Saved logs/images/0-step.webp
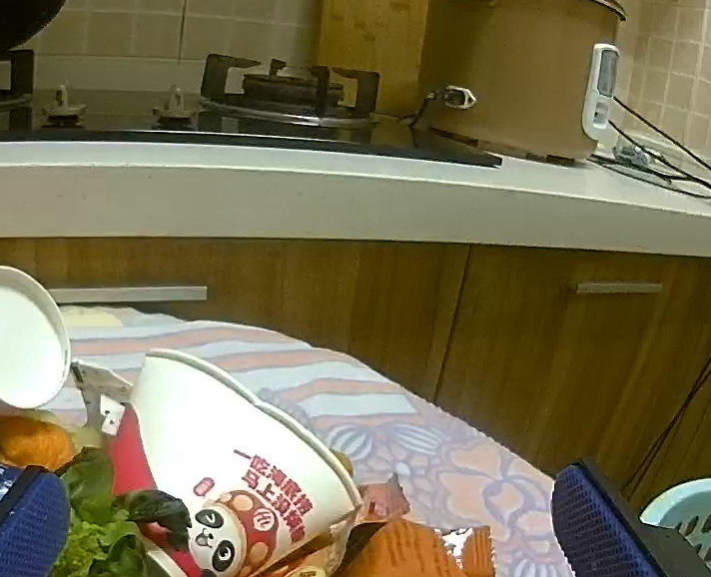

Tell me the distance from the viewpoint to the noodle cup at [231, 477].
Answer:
19.3 cm
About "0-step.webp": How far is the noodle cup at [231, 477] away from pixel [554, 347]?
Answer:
48.8 cm
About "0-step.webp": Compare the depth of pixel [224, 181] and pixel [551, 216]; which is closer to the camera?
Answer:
pixel [224, 181]
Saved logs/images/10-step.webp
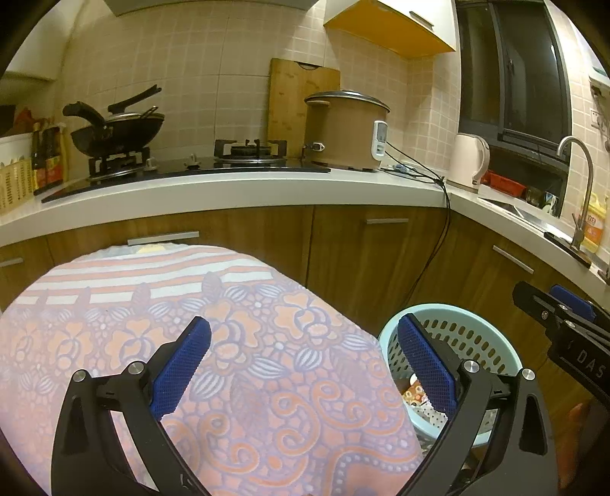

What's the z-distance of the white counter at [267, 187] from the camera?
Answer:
39.8 cm
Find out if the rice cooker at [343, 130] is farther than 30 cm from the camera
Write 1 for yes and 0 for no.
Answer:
1
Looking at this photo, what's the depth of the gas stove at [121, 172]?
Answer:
44.2 cm
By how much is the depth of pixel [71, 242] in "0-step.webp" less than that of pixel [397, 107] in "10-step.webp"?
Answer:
61.5 cm
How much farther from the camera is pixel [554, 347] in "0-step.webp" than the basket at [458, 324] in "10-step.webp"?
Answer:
25.6 cm
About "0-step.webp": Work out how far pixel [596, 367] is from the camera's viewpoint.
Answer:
65.6 cm
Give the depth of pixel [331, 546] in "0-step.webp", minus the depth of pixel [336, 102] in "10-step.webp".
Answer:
-34.1 cm
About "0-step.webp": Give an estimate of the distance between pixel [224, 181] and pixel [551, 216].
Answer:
29.1 cm
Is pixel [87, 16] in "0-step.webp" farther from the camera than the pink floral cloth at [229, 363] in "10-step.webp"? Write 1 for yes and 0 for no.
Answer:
1
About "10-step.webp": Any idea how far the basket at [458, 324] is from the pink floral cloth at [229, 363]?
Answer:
39.5 cm
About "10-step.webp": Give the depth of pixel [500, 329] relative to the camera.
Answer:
45.6 cm
